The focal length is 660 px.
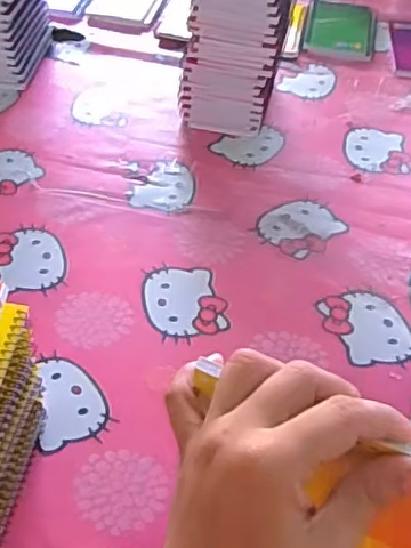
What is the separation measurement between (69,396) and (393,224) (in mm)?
375

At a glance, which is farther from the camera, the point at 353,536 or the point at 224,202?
the point at 224,202

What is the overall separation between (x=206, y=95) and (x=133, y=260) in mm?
228

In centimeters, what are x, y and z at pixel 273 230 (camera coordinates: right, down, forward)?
(6.7, -4.4, 66.3)

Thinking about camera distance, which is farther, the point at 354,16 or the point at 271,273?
the point at 354,16

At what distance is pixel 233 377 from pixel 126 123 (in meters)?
0.546

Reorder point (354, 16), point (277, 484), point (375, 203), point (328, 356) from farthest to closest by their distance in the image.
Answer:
point (354, 16), point (375, 203), point (328, 356), point (277, 484)

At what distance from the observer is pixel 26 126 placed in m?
0.752

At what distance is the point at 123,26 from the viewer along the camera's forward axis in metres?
0.916

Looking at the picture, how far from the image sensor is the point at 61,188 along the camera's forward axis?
689mm

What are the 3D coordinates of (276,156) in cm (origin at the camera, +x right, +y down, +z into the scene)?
(7.9, -13.0, 73.7)

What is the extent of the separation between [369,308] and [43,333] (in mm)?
293

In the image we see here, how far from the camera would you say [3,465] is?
0.424 m

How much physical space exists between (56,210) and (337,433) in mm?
477

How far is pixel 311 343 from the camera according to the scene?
577 millimetres

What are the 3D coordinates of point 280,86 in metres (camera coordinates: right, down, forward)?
(0.094, -0.236, 0.837)

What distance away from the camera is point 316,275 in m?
0.630

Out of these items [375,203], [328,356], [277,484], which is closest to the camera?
[277,484]

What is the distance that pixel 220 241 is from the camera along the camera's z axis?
65.0 centimetres

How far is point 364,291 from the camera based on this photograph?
622mm

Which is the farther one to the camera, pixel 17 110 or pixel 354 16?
pixel 354 16

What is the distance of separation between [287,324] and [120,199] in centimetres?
22.2

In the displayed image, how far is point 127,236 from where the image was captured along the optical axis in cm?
64.5
